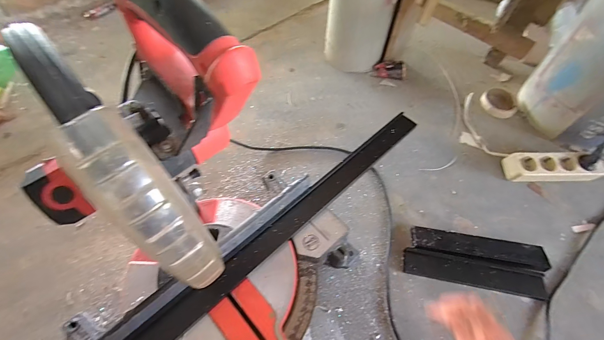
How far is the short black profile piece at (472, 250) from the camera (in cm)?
56.2
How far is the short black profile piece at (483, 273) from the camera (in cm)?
53.8
